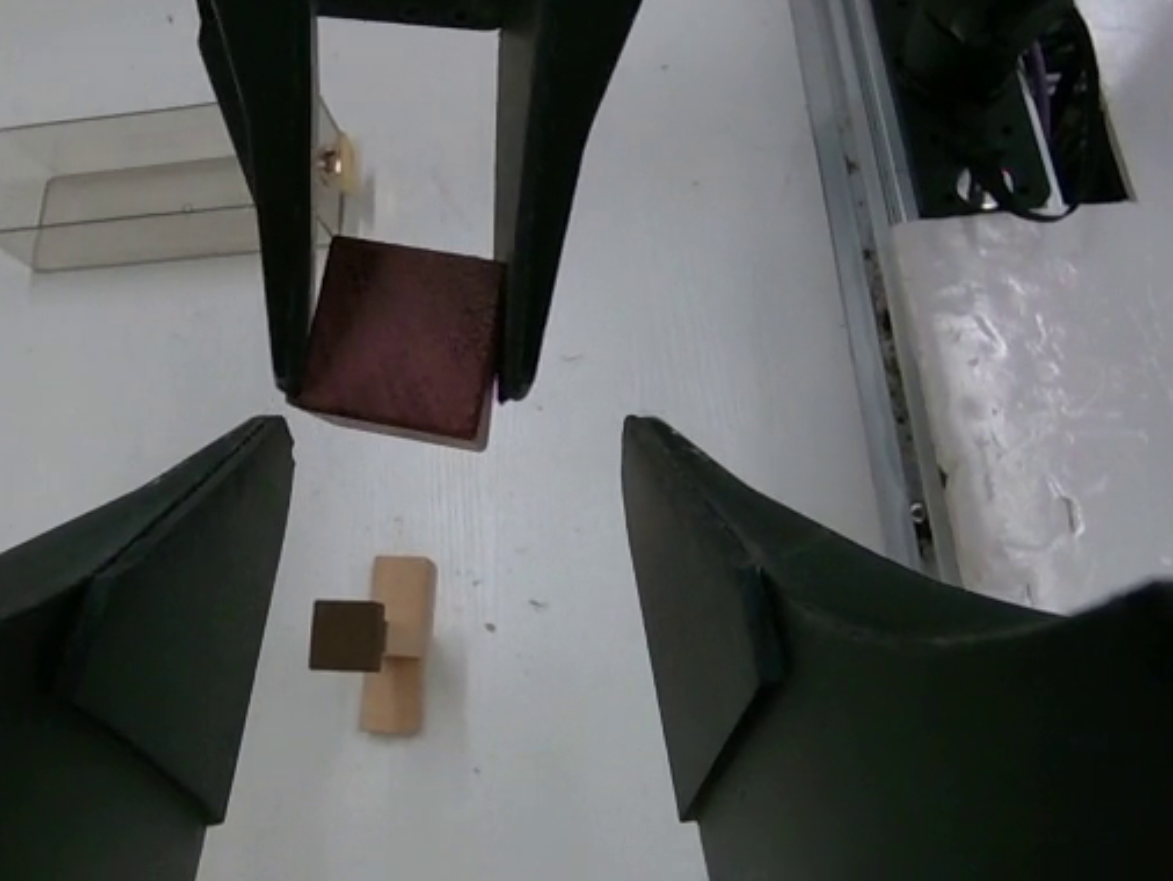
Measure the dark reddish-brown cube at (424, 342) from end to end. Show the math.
Real size: about 3.0 cm
Endpoints: (313, 320), (497, 357)
Size in the image = sqrt((497 - 313)^2 + (357 - 320)^2) = 188 px
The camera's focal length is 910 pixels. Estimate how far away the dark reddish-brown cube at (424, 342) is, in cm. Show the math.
Depth = focal length * real size / size in the image = 910 * 3.0 / 188 = 14.5 cm
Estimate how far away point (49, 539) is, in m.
0.095
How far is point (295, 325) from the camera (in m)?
0.142
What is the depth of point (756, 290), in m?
0.524
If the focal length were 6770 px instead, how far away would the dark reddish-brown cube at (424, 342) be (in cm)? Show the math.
Depth = focal length * real size / size in the image = 6770 * 3.0 / 188 = 108.0 cm
